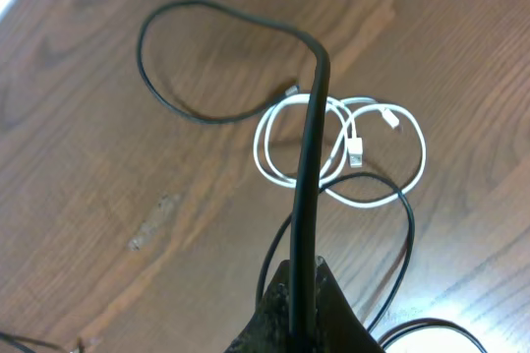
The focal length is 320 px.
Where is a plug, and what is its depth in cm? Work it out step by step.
Position in the image: (354, 142)
Edges: (354, 137), (354, 167)
Apparent size = 167 − 137 = 30 px
True size ≈ 3.0 cm
Distance from the camera = focal length × true size ÷ apparent size = 320 × 3.0 ÷ 30 = 32.0 cm
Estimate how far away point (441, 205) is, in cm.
30.3
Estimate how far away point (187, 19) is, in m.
0.345
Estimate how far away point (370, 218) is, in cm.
31.3
